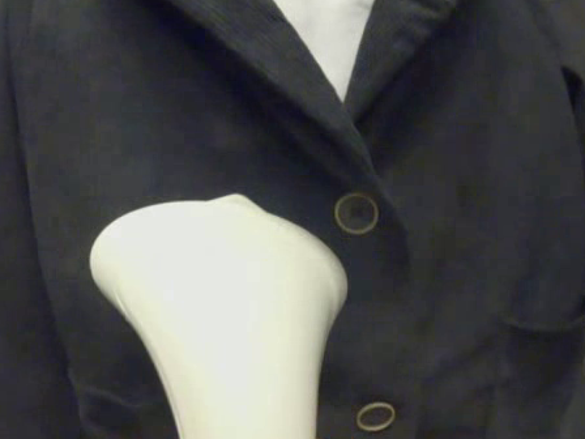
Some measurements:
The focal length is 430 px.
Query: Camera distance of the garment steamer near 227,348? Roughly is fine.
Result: 4 inches
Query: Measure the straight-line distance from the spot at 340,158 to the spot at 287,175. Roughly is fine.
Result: 1 inch
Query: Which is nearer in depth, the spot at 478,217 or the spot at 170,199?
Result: the spot at 170,199
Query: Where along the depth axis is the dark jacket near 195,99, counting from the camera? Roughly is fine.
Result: 7 inches
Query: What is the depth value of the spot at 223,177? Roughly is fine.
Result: 7 inches
